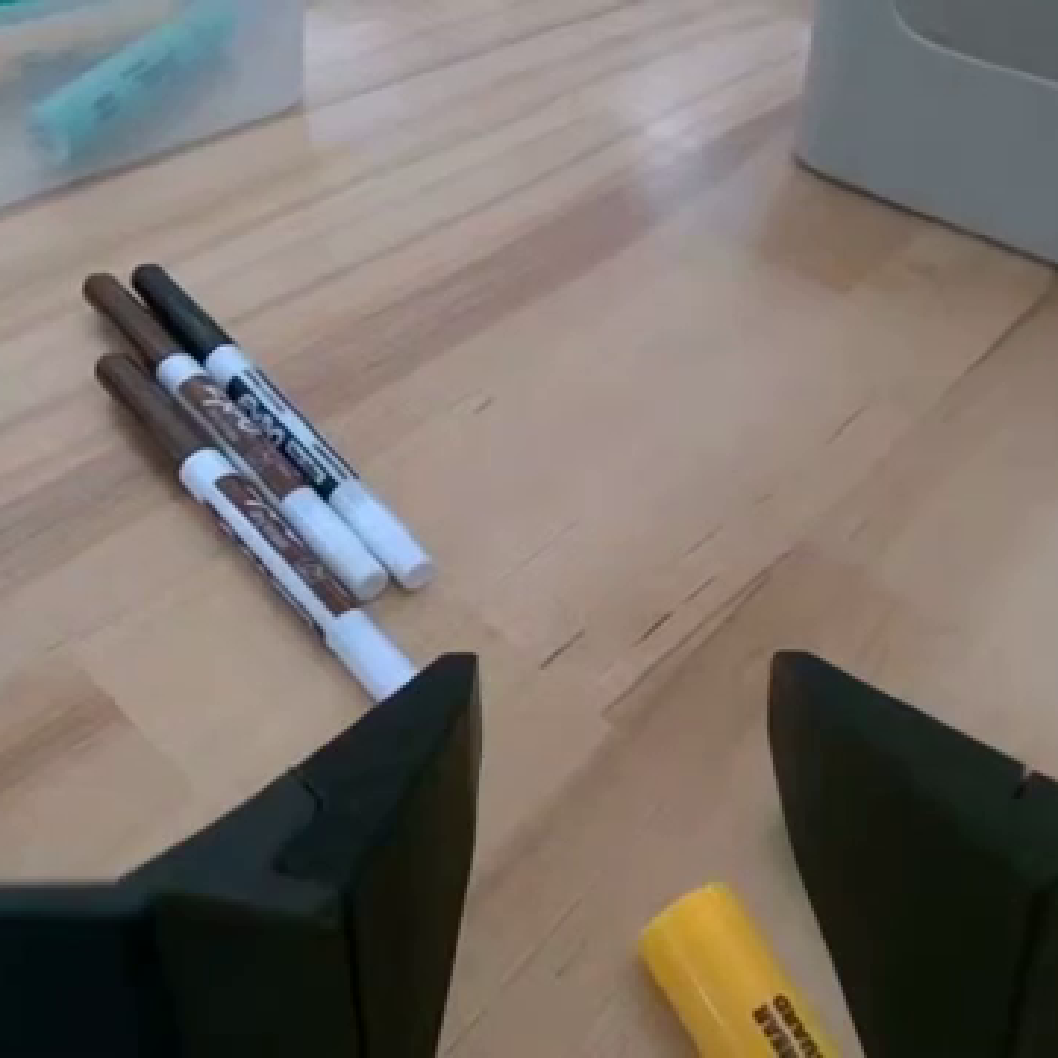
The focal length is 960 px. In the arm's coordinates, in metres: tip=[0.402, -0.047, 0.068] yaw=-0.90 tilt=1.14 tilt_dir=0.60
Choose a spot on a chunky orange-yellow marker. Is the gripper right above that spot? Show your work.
Chunky orange-yellow marker: at (718, 980)
Spot straight below the gripper: (543, 960)
Error right in the picture: about 0.025 m
Error up in the picture: about -0.008 m
Picture right, in the arm's axes = (cos(yaw), sin(yaw)) = (cos(-0.90), sin(-0.90)) = (0.622, -0.783)
Picture up, in the arm's axes = (-sin(yaw), cos(yaw)) = (0.783, 0.622)
Move = error right * picture right + error up * picture up = 0.025 * (0.622, -0.783) + (-0.008) * (0.783, 0.622) = (0.009, -0.025) m
New position = tip + move = (0.402, -0.047) + (0.009, -0.025) = (0.411, -0.072) m
Length of the move = sqrt(0.009^2 + (-0.025)^2) = 0.027 m
Lined up (within 0.02 m)? 0.027 >= 0.02, so no
